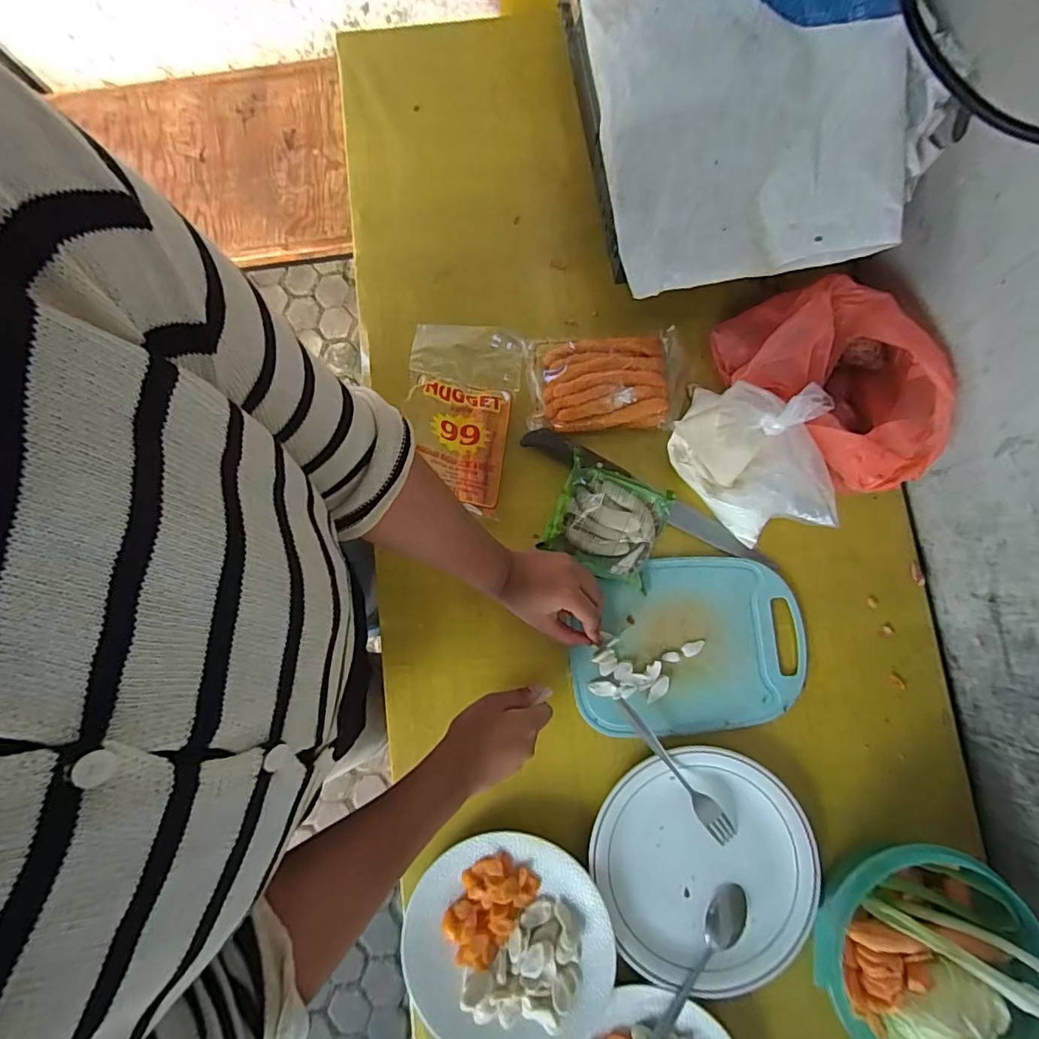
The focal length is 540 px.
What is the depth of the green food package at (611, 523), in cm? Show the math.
Opposite edges: (556, 504), (654, 543)
True size ≈ 11.5 cm
Size in the image = sqrt((654 - 556)^2 + (543 - 504)^2) = 105 px
Depth = focal length * true size / size in the image = 540 * 11.5 / 105 = 59.1 cm
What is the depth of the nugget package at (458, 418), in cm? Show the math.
Opposite edges: (504, 331), (469, 509)
True size ≈ 20.5 cm
Size in the image = sqrt((504 - 469)^2 + (509 - 331)^2) = 181 px
Depth = focal length * true size / size in the image = 540 * 20.5 / 181 = 61.2 cm
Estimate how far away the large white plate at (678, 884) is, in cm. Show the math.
Opposite edges: (707, 747), (707, 999)
True size ≈ 25.0 cm
Size in the image = 999 - 747 = 252 px
Depth = focal length * true size / size in the image = 540 * 25.0 / 252 = 53.6 cm
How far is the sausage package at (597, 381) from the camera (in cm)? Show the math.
Opposite edges: (531, 377), (683, 369)
True size ≈ 17.4 cm
Size in the image = sqrt((683 - 531)^2 + (377 - 369)^2) = 152 px
Depth = focal length * true size / size in the image = 540 * 17.4 / 152 = 61.8 cm
